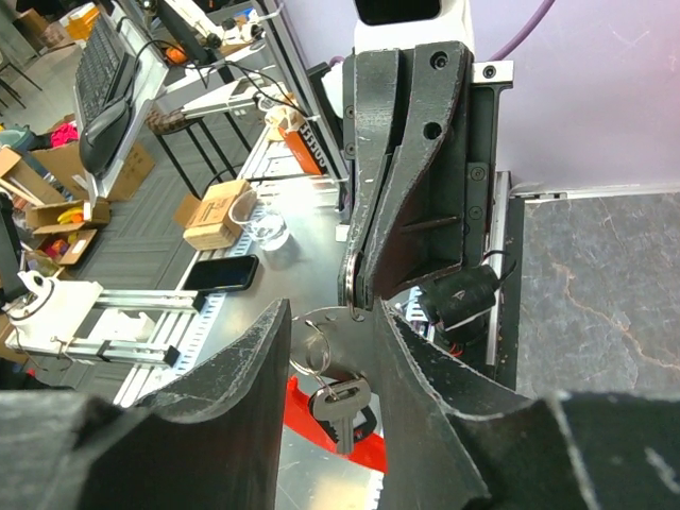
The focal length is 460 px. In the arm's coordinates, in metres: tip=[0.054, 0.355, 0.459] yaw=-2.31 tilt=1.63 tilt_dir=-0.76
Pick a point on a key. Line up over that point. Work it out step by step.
Key: at (334, 409)
Going straight down, the gripper lands at: (343, 331)
Error right in the picture: about -0.010 m
Error up in the picture: about -0.017 m
Picture right, in the arm's axes = (cos(yaw), sin(yaw)) = (cos(-2.31), sin(-2.31)) = (-0.674, -0.739)
Picture up, in the arm's axes = (-sin(yaw), cos(yaw)) = (0.739, -0.674)
Move = error right * picture right + error up * picture up = -0.010 * (-0.674, -0.739) + (-0.017) * (0.739, -0.674) = (-0.006, 0.019) m
Target = tip + move = (0.054, 0.355) + (-0.006, 0.019) = (0.048, 0.374) m
Length of the move = sqrt((-0.006)^2 + 0.019^2) = 0.01992 m
Lined up before moving (within 0.02 m)? 0.01992 < 0.02, so yes
